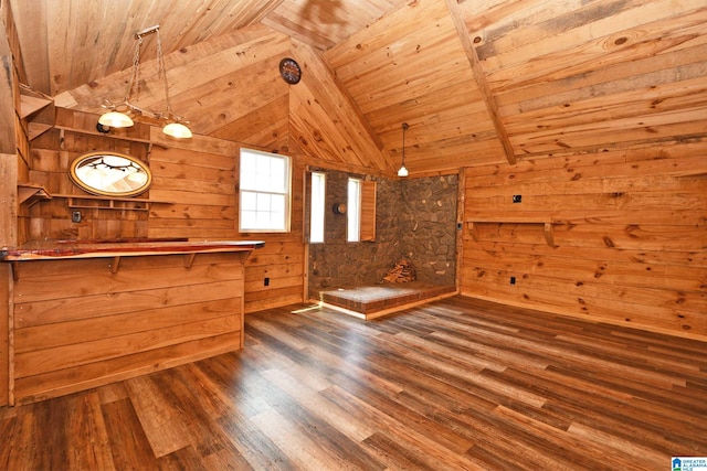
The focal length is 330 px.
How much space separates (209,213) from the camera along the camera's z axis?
4070 mm

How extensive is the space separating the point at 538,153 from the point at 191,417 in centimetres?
520

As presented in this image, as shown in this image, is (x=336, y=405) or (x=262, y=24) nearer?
(x=336, y=405)

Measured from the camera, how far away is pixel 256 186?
179 inches

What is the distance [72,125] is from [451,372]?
13.9ft

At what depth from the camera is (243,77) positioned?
164 inches

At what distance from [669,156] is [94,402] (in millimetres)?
6100

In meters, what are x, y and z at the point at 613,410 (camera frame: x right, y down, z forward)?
(1.77, 1.20, 2.22)

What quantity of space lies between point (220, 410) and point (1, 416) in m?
1.31

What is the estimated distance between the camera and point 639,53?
128 inches

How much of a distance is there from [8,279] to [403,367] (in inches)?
114

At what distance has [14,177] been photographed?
228 centimetres

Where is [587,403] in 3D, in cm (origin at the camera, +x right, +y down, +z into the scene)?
(166, 119, 232)

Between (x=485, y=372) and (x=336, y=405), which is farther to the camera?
(x=485, y=372)

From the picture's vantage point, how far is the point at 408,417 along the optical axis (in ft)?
6.88

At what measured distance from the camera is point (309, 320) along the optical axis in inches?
162

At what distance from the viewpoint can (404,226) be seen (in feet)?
21.5

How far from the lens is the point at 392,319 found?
4258mm

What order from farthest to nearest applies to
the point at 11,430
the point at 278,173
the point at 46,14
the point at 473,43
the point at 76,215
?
the point at 278,173
the point at 473,43
the point at 76,215
the point at 46,14
the point at 11,430

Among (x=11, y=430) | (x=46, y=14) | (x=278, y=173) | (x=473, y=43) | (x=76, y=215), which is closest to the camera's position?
(x=11, y=430)

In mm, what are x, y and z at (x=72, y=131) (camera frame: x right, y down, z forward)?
(-2731, -1009, 3172)

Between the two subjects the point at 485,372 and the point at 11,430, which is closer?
the point at 11,430

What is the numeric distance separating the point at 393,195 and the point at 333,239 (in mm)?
1778
